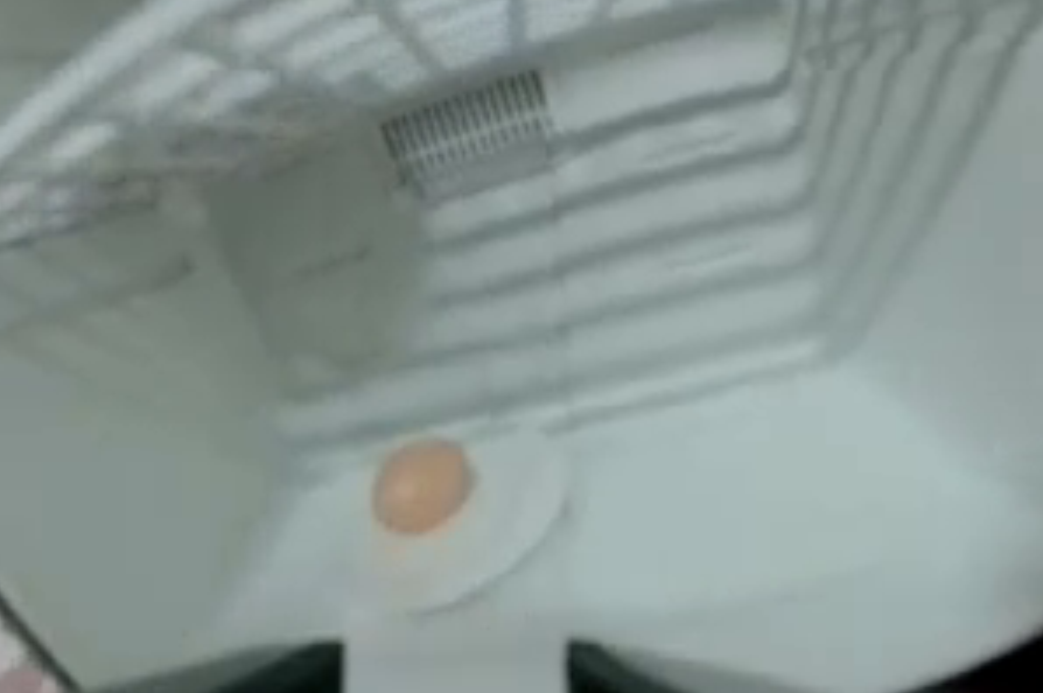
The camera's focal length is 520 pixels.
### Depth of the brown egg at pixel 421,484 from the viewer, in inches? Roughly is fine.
Somewhere near 10 in.

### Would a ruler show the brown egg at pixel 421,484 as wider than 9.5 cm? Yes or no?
No.

